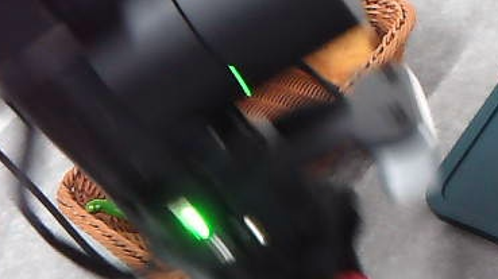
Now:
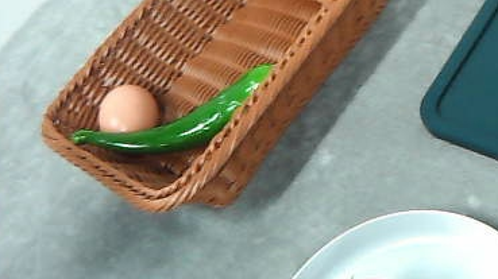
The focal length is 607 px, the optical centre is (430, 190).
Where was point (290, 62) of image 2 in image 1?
hidden
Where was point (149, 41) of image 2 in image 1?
hidden
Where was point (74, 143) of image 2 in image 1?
[88, 211]
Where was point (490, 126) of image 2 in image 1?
[493, 211]
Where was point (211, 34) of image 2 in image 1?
hidden
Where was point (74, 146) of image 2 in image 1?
[88, 214]
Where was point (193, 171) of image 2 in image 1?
hidden
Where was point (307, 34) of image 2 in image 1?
hidden
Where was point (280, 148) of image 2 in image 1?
hidden
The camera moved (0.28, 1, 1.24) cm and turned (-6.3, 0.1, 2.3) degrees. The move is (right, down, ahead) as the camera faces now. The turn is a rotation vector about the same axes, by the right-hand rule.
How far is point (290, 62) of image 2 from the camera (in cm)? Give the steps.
Same point in image 1: hidden, so can't triangulate
Estimated depth ≈ 41.2 cm
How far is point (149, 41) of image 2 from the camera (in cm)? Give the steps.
Same point in image 1: hidden, so can't triangulate
Estimated depth ≈ 51.3 cm
